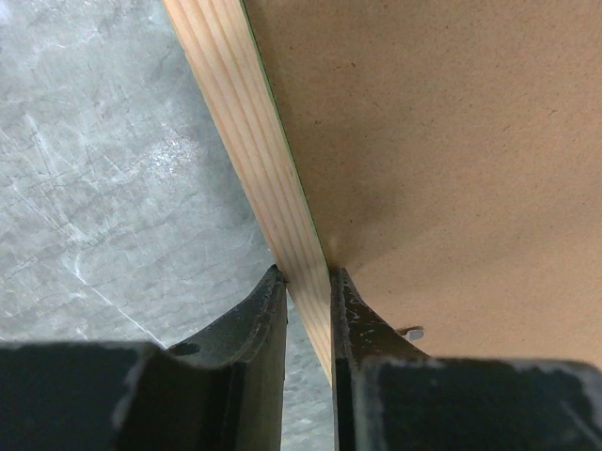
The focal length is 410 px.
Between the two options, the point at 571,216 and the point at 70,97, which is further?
the point at 571,216

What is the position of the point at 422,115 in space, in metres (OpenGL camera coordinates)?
(0.035, 0.032, -0.115)

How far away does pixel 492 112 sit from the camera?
116mm

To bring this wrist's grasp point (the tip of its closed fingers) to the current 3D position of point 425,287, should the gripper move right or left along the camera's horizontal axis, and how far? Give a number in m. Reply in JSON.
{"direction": "right", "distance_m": 0.046}

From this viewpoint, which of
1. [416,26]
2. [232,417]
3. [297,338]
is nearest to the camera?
[232,417]

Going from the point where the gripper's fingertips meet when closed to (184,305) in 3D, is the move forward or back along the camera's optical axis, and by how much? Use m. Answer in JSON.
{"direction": "forward", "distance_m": 0.019}

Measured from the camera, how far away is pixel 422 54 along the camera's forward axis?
0.341 ft

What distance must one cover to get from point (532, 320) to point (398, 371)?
0.187 metres

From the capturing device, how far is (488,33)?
0.101 meters

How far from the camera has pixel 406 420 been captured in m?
0.030

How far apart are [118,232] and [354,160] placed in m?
0.083

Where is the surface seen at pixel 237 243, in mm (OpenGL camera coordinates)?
(-23, -7, -150)

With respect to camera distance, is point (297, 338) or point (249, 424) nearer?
point (249, 424)

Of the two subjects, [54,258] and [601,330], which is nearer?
[54,258]

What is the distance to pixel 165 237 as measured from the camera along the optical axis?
0.476 ft

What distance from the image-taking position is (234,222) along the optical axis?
0.144 meters

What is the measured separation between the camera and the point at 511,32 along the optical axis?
0.334ft

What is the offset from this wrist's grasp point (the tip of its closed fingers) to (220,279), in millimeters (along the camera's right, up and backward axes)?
(-36, -3, -12)

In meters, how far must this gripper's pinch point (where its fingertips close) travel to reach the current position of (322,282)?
0.004

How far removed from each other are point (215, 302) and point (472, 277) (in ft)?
0.347

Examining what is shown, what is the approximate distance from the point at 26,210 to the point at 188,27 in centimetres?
8.3

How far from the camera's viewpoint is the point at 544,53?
0.346 feet

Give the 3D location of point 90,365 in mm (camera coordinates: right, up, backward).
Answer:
(-18, -12, -35)

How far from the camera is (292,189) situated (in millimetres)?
121

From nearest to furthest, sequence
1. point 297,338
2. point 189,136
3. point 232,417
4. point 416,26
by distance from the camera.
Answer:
point 232,417 < point 416,26 < point 189,136 < point 297,338

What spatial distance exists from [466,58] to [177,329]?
0.149 m
